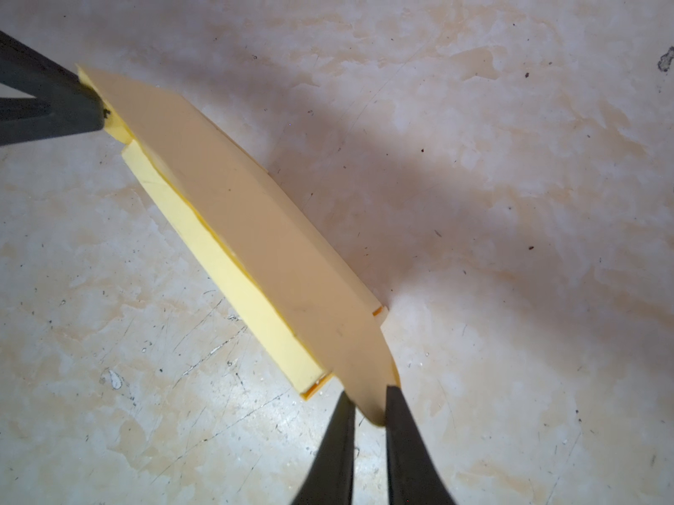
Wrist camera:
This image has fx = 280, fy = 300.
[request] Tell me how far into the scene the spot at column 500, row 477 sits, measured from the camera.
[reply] Roughly 7.4 inches
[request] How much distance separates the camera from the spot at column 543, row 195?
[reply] Roughly 7.9 inches
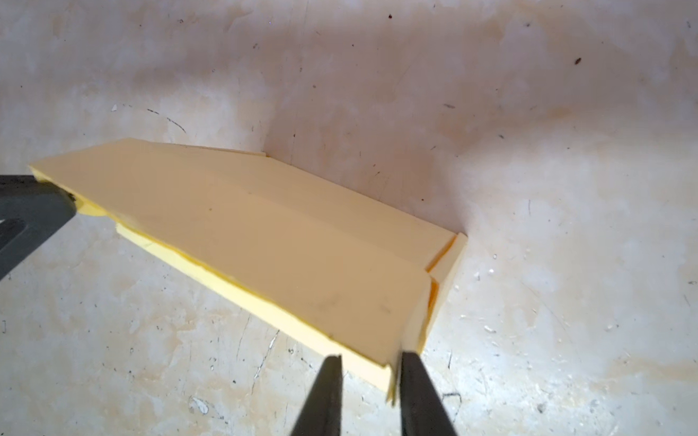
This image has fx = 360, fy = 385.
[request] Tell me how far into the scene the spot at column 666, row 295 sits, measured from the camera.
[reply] Roughly 6.9 inches
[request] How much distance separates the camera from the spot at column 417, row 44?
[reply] Roughly 8.2 inches
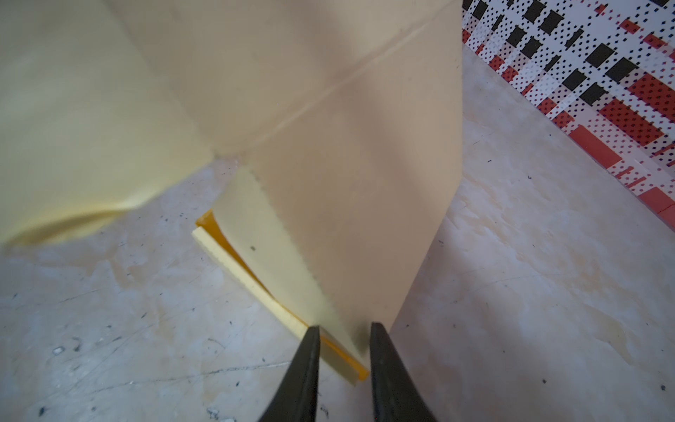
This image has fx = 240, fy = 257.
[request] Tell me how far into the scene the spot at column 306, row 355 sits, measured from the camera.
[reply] Roughly 3.0 inches
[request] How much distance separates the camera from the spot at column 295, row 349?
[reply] Roughly 5.3 inches
